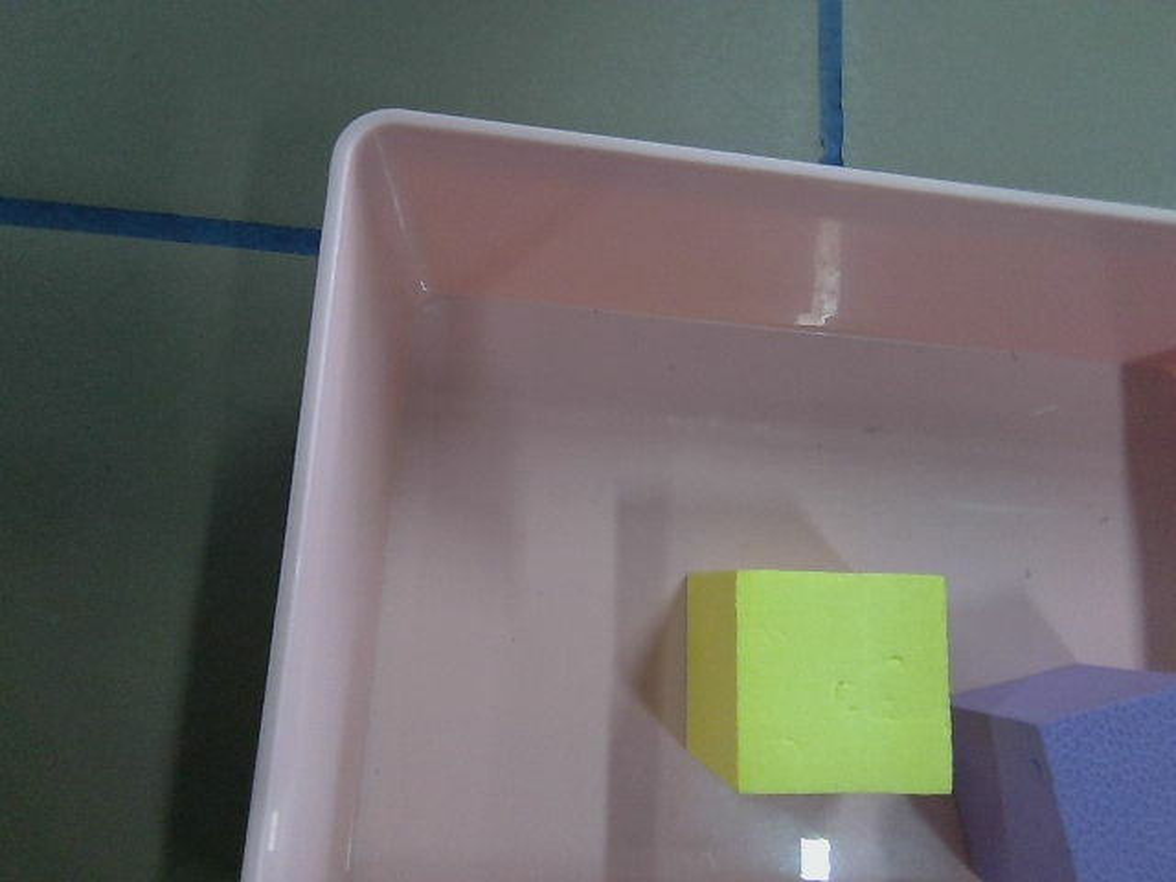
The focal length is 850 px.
Query: What's the distance from my viewpoint to the yellow-green block at (814, 669)?
A: 4.4in
B: 9.6in
C: 2.0in
D: 0.9in
Result: B
Query: What gripper opening do I need for the yellow-green block at (814, 669)?
A: 2.0in
B: 3.2in
Result: B
